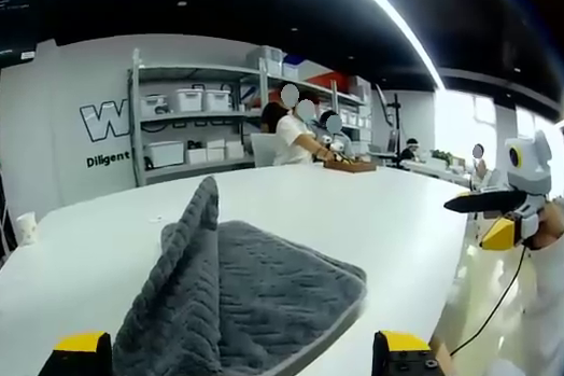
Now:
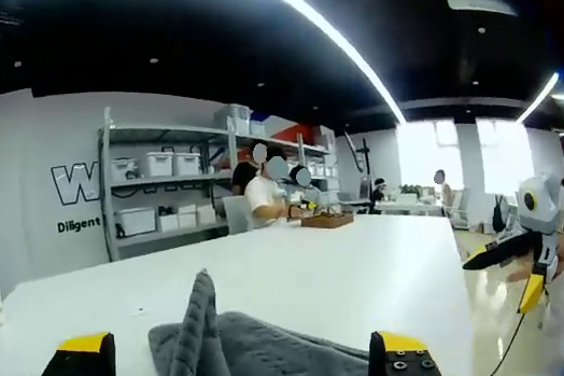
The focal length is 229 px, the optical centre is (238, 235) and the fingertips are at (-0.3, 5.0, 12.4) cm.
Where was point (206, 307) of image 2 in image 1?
[208, 202]
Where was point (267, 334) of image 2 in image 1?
[259, 236]
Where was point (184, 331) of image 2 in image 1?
[185, 211]
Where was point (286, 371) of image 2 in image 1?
[265, 261]
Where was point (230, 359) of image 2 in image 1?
[222, 249]
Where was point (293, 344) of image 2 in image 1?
[278, 245]
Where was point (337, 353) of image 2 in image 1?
[314, 257]
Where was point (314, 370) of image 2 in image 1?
[288, 264]
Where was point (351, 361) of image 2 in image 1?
[324, 265]
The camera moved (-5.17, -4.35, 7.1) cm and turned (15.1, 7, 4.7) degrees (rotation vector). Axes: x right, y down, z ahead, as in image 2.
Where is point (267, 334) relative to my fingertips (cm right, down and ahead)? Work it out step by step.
Match in image 1: (259, 236)
Lens distortion: too large to triangulate
Depth ~ 32.7 cm
Right of the camera ~ 4.4 cm
Down from the camera ~ 15.2 cm
Offset = (right, down, depth) - fingertips = (4.4, 15.2, 32.7) - (-0.3, 5.0, 12.4) = (4.7, 10.2, 20.3) cm
Between the fingers? no
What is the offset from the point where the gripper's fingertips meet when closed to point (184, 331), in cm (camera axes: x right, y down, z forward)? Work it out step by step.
Match in image 1: (185, 211)
Lens distortion: too large to triangulate
Depth ~ 21.7 cm
Right of the camera ~ -5.6 cm
Down from the camera ~ 9.9 cm
Offset = (right, down, depth) - fingertips = (-5.6, 9.9, 21.7) - (-0.3, 5.0, 12.4) = (-5.3, 4.9, 9.3) cm
Between the fingers? no
